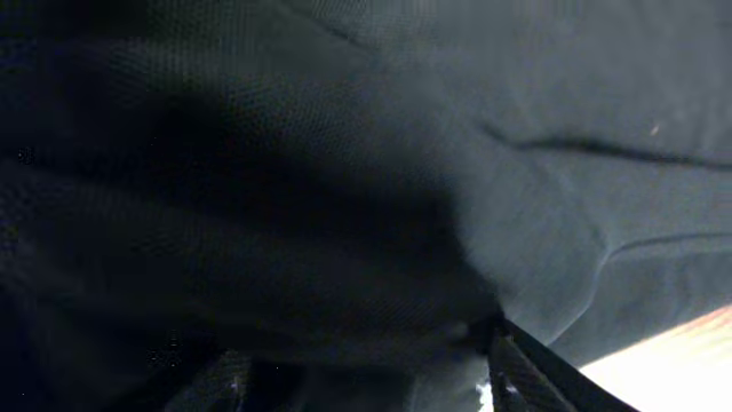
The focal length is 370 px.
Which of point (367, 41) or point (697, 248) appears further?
point (697, 248)

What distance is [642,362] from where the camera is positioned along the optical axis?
0.194 meters

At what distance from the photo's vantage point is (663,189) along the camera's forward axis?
0.631 ft

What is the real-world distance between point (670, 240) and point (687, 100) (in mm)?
86

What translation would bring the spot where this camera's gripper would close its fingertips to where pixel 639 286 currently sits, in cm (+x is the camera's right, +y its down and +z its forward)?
(13.6, 0.6, 8.8)

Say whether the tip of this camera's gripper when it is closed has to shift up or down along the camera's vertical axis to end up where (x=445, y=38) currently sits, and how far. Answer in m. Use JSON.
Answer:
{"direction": "up", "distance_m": 0.093}

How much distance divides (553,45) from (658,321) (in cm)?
14.8

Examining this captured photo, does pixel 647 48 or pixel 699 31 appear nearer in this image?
pixel 647 48

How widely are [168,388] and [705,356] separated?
30.0 centimetres

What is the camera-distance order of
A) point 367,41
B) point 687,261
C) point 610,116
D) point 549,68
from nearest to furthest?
point 367,41 < point 549,68 < point 610,116 < point 687,261

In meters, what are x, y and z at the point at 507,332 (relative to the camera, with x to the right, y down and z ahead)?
(0.031, 0.028, 0.084)

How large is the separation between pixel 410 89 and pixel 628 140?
134mm

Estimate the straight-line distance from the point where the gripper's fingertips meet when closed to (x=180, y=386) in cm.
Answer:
4.5

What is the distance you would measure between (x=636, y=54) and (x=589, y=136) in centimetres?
6.0

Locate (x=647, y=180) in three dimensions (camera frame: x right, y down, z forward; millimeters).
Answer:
(141, -14, 186)

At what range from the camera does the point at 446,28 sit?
13.0cm

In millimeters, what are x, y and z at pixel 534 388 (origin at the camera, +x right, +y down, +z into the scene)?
(31, 34, 69)

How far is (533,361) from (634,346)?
163 mm

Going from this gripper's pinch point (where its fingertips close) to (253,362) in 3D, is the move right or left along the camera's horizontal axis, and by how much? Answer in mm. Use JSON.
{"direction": "left", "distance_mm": 30}

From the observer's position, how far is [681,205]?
19.9cm

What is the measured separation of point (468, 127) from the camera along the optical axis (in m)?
0.132

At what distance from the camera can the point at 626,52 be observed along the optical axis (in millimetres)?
184

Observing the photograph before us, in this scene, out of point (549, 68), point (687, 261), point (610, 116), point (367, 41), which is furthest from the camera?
point (687, 261)

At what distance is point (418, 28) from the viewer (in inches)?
4.88

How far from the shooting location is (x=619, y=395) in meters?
0.185

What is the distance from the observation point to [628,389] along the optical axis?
189mm

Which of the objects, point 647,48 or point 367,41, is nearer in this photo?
point 367,41
